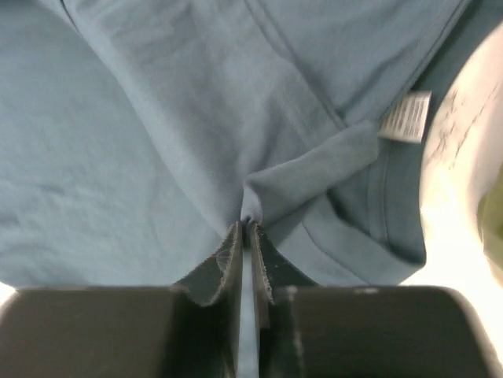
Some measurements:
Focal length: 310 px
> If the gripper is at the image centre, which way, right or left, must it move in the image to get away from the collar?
left
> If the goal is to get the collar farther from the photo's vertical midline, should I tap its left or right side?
left
